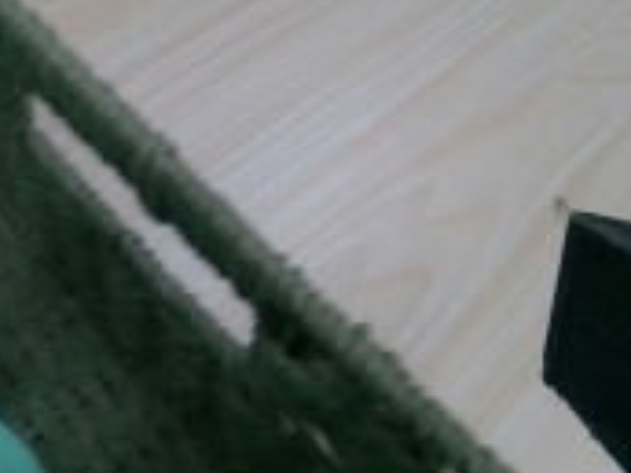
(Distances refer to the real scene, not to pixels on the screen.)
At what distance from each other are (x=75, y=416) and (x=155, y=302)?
0.061 meters

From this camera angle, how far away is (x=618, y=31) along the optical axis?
0.369 meters

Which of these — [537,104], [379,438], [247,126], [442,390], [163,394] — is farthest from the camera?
[537,104]

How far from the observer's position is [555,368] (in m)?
0.104

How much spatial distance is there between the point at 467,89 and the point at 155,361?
0.592 feet

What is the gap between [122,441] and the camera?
0.227 m

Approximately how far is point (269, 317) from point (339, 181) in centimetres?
15.9

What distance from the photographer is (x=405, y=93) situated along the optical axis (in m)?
0.326

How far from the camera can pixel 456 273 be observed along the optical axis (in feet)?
0.939

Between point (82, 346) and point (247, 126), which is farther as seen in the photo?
point (247, 126)

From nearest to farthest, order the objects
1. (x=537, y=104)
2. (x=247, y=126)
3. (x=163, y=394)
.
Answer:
1. (x=163, y=394)
2. (x=247, y=126)
3. (x=537, y=104)

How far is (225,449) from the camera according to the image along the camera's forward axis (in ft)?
0.730

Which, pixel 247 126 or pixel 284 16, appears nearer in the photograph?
pixel 247 126

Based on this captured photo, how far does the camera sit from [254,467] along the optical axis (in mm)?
211

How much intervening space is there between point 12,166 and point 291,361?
11.5 centimetres

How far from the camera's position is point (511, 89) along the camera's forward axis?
337 millimetres

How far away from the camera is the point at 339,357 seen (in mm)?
133

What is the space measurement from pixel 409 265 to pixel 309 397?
137 millimetres

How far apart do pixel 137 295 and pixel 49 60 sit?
0.223 ft

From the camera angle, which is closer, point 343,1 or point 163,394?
point 163,394

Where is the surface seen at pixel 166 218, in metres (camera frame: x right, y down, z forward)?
(-0.028, -0.003, 0.149)

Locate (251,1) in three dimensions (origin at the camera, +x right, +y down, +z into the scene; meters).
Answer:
(-0.028, -0.101, 0.340)

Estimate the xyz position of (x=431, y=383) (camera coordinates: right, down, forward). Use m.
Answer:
(0.035, 0.046, 0.263)
